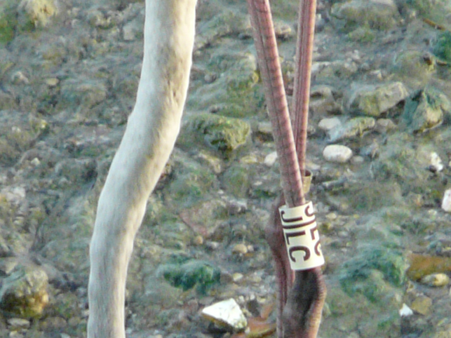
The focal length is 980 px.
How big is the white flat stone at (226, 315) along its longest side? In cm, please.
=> 2.9
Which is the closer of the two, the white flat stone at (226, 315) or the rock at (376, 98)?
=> white flat stone
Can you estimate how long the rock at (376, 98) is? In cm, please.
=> 4.9
